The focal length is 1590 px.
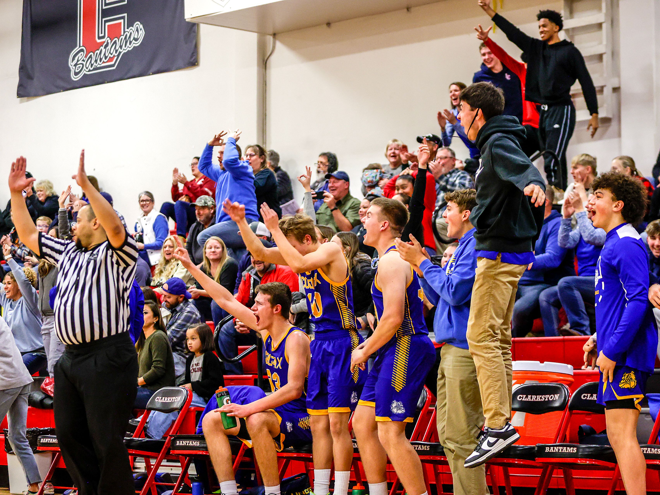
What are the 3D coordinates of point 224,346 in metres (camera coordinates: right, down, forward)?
(-0.98, 0.93, 14.79)

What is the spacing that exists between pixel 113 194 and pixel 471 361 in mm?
19956

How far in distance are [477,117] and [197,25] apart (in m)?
18.1

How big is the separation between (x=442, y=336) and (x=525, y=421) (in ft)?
7.37

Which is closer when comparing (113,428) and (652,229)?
(113,428)

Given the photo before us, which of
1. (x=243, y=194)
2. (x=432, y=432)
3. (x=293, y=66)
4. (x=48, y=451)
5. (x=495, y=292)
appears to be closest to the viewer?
(x=495, y=292)

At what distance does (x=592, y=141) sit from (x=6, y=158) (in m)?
15.3

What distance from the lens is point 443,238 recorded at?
1508cm

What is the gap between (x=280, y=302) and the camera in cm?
1117

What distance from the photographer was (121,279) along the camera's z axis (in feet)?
28.1

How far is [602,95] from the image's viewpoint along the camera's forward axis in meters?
18.1

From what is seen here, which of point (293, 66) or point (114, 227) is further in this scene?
point (293, 66)

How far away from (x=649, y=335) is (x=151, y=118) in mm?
19929

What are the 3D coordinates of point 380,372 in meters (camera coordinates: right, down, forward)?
(0.29, 0.72, 9.19)

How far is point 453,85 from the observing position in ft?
59.9

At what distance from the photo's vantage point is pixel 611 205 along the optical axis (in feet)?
27.6

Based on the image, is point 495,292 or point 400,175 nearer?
point 495,292

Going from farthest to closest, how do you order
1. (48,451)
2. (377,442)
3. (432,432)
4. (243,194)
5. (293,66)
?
(293,66)
(243,194)
(48,451)
(432,432)
(377,442)

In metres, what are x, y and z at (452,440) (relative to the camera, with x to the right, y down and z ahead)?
(0.65, 1.02, 8.40)

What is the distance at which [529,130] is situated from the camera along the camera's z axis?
16.6m

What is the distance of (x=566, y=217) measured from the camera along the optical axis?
1372 cm

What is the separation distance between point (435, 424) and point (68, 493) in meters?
3.10

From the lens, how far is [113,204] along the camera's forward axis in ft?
90.2
